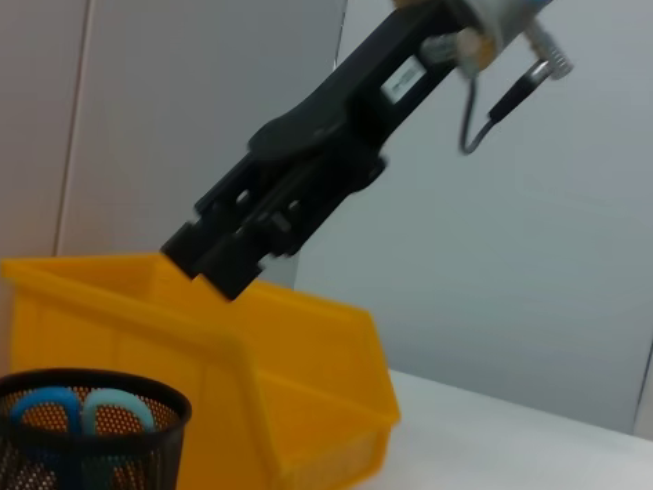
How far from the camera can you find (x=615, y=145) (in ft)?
2.929

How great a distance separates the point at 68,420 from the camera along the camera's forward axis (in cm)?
37.5

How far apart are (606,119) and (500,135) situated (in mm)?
111

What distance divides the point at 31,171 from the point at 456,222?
0.501 metres

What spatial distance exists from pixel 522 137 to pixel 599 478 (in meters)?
0.382

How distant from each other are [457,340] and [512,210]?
155 mm

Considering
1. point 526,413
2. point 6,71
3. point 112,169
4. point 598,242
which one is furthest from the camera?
point 598,242

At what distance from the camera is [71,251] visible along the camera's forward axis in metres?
0.583

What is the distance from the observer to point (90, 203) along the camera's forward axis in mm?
590

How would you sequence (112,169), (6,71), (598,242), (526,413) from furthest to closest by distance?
1. (598,242)
2. (526,413)
3. (112,169)
4. (6,71)

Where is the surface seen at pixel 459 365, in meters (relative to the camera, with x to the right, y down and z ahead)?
(0.148, 0.134, 0.932)

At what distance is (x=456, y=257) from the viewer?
91.7cm

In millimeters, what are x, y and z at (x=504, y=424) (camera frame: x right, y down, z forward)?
(160, 162, 754)

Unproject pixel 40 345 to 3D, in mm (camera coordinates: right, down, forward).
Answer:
(-170, 60, 504)

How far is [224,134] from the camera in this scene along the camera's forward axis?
0.729 meters

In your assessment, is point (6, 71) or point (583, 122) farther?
point (583, 122)

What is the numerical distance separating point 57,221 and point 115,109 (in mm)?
90

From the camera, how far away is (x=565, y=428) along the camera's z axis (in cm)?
77.3

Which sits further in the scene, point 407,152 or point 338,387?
point 407,152

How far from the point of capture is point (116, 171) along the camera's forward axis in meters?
0.607

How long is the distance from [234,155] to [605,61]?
411mm

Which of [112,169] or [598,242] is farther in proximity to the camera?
[598,242]

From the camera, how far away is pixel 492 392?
933 millimetres
